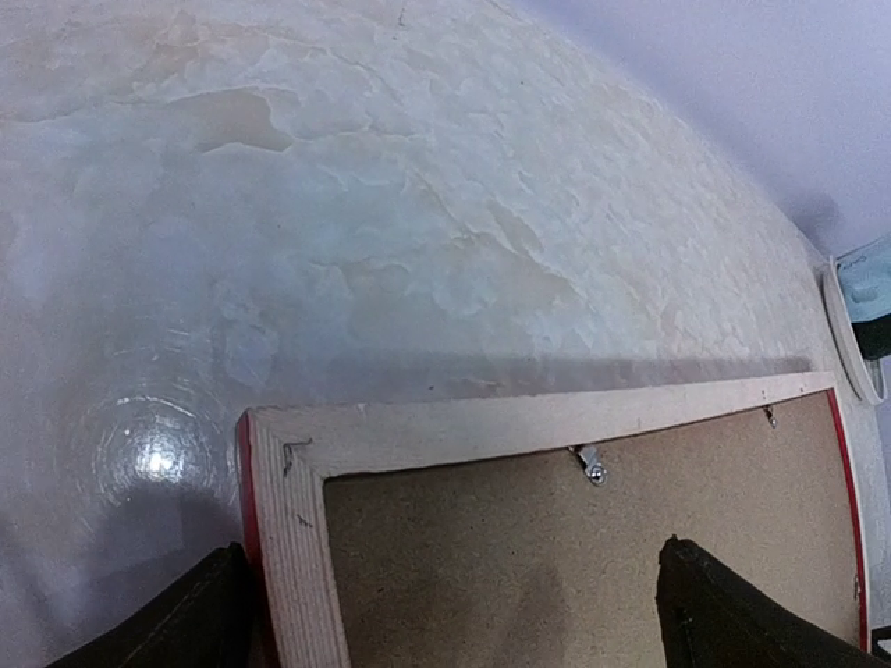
The fingertips would come level with the board seen at 557,558 after a forward move of 28 mm.
Lining my fingers up with the board seen at 557,558 takes a sideways move of 32 mm right.
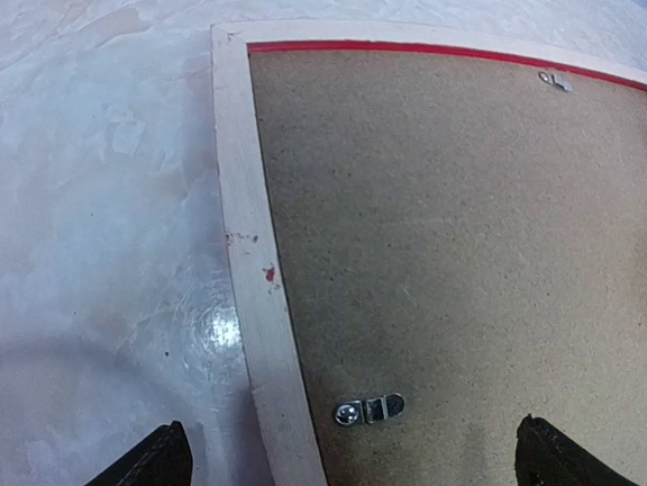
The fingertips would come level with the small metal turn clip seen at 370,411 after a forward move of 27 mm.
Lining my fingers up with the small metal turn clip seen at 370,411 takes a sideways move of 7 mm right.
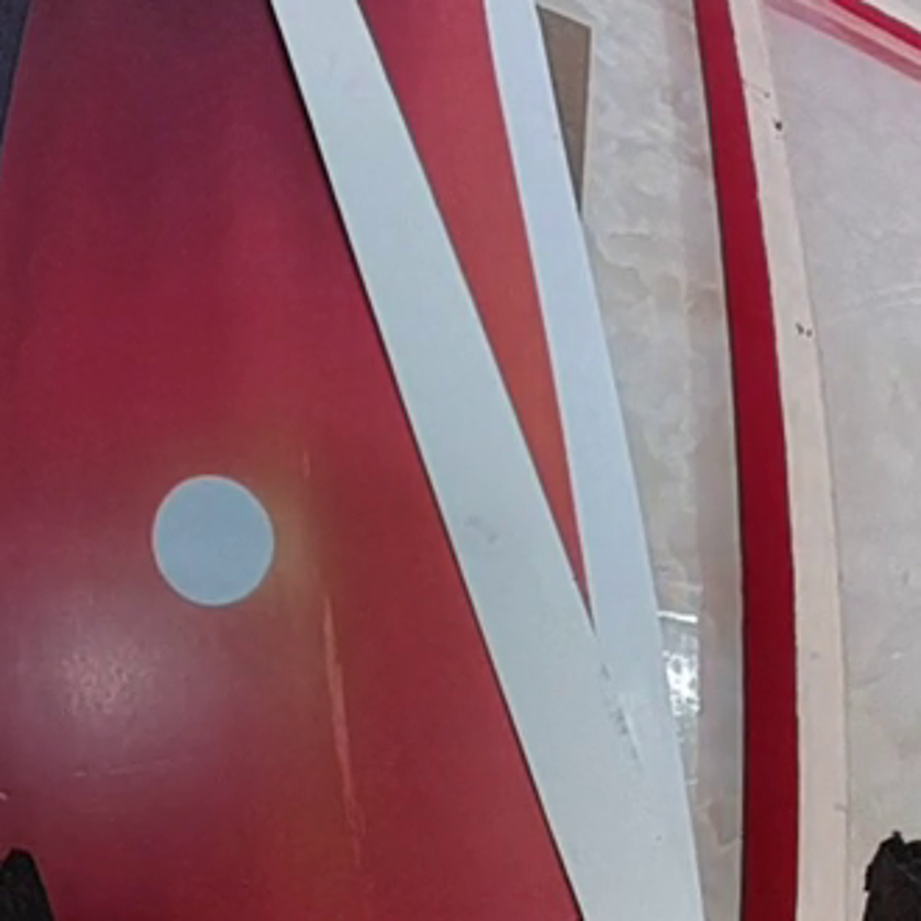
The fingertips would come level with the brown backing board seen at 567,68 after a forward move of 239 mm.
Lining my fingers up with the brown backing board seen at 567,68 takes a sideways move of 38 mm right.
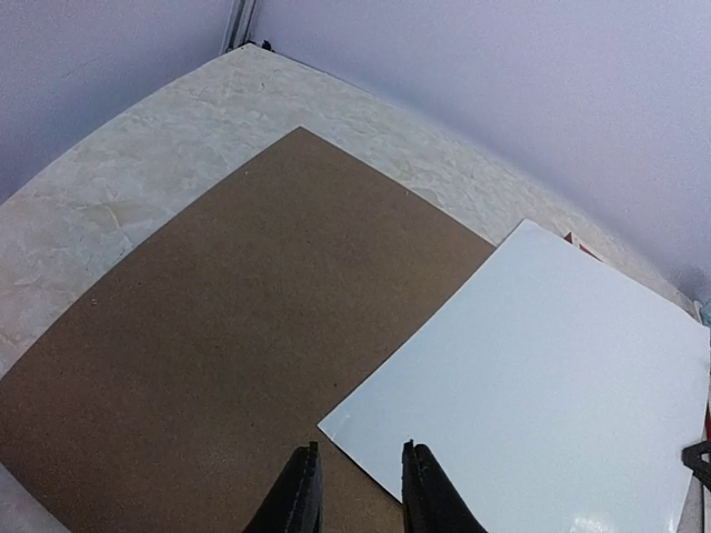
The fingertips would come level with the board seen at 223,334 after a forward move of 131 mm.
Lining my fingers up with the board seen at 223,334 takes a sideways move of 84 mm left.
